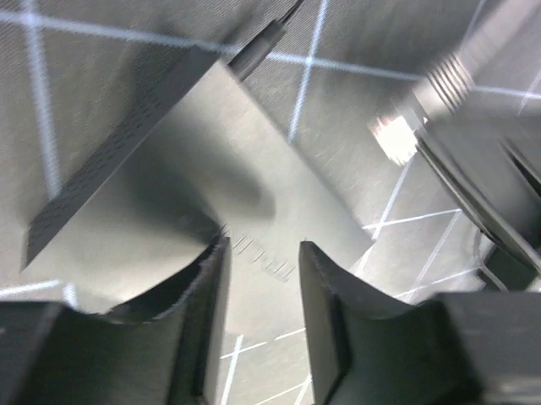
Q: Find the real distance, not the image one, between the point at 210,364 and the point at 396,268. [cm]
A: 25.6 centimeters
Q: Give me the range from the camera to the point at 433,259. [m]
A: 0.345 meters
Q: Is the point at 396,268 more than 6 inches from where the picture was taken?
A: yes
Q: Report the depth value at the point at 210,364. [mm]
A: 100 millimeters
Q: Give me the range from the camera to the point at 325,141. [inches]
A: 7.2 inches
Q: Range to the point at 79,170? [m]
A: 0.129 meters
